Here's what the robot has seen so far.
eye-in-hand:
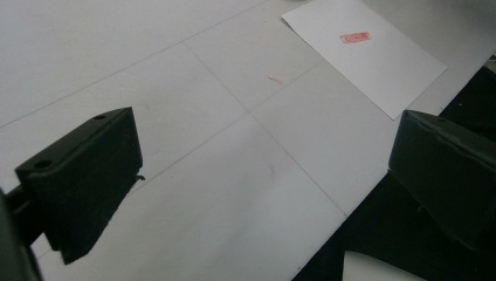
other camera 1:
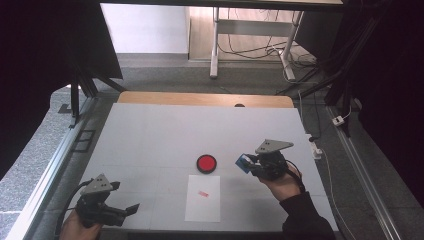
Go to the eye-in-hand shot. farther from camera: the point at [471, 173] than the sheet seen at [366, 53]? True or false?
false
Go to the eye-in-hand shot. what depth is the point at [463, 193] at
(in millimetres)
62 mm
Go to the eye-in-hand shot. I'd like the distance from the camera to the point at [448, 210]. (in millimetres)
66 mm
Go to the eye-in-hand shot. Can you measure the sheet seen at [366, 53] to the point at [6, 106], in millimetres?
307 mm
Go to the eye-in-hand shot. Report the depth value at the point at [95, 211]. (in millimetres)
67 mm
